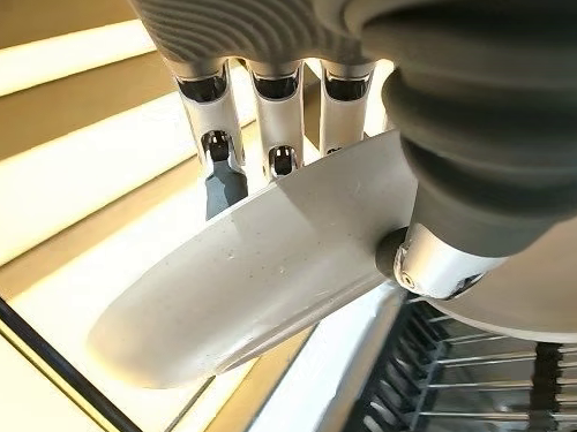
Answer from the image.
Q1. Check: the point at 195,243 nearer than 8cm to camera?
A1. nope

Q2. I want the one farther from the camera, the point at 218,164 or the point at 256,264.
A2. the point at 218,164

Q3. For this image, determine the depth of the point at 379,33. No need to be exact.
A3. 6cm

Q4. Is the point at 204,7 or is the point at 158,365 the farther one from the camera?
A4. the point at 158,365

Q5. How far off is the point at 406,22 from whoever took this picture? No need to be exact.
A5. 5cm

Q6. Distance of the point at 158,365 relative to the point at 218,164? No need to be exact.
A6. 8cm

Q7. What's the as-the-crow-flies distance from the point at 204,7 to the point at 406,22? No need to be exact.
A7. 5cm

Q8. Distance from the point at 256,264 to the point at 379,33? No need to be exact.
A8. 7cm

